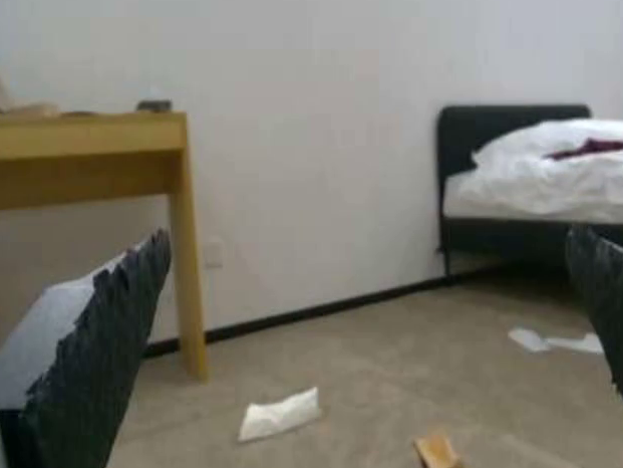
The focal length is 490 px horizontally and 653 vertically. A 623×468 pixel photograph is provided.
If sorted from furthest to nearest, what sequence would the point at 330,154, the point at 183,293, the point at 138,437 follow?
1. the point at 330,154
2. the point at 183,293
3. the point at 138,437

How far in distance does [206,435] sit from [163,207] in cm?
106.8

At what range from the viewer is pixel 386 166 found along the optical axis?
2.724m

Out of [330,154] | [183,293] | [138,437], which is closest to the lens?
[138,437]

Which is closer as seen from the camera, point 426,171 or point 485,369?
point 485,369

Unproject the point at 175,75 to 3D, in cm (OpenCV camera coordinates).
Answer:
(-62.6, -54.0, 227.7)

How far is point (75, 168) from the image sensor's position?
1.980 metres

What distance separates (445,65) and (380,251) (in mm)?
926

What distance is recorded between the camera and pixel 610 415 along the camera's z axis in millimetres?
1293

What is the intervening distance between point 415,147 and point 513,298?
32.56 inches

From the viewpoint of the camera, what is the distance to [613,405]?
52.56 inches

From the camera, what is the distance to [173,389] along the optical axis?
186.8 centimetres

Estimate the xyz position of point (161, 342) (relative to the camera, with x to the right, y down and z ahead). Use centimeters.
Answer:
(-69.1, 37.6, 225.6)

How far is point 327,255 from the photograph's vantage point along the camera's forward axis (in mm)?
2586

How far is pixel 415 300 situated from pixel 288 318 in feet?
2.366

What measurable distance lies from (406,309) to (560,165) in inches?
35.40

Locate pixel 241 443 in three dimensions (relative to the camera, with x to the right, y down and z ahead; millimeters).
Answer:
(-204, 454, 1406)

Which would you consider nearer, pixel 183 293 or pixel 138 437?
pixel 138 437

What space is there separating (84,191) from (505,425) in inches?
68.03

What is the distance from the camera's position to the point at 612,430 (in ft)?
3.998

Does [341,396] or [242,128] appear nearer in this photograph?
[341,396]

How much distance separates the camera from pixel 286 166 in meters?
2.496

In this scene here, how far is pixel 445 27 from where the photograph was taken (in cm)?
286.7
